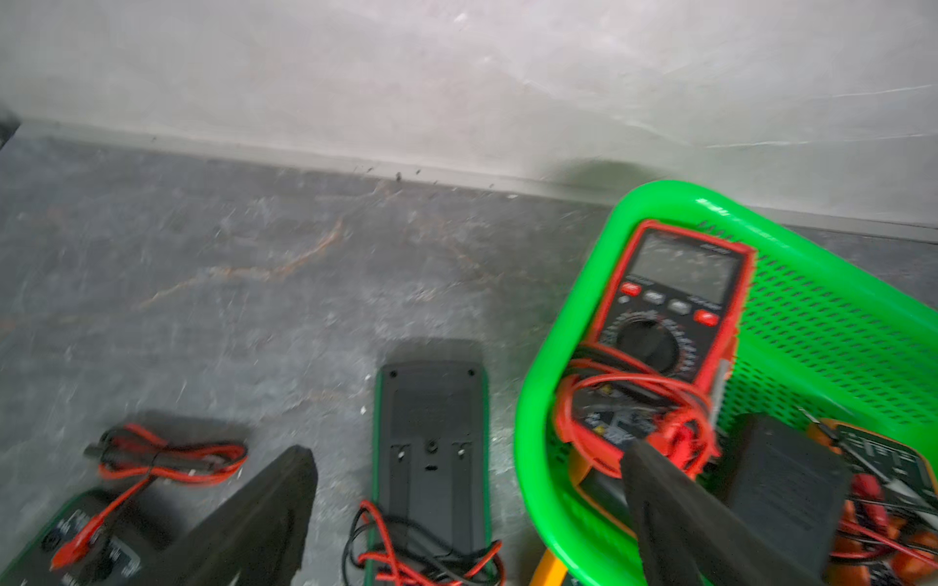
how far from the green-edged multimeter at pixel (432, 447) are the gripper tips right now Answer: 6.0 in
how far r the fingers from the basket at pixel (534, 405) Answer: 4.0 in
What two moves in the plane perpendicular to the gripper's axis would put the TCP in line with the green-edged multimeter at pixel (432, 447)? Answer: left by 1.0 in, down by 4.6 in
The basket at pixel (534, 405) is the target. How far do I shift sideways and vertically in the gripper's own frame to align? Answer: right by 1.5 in, down by 2.2 in
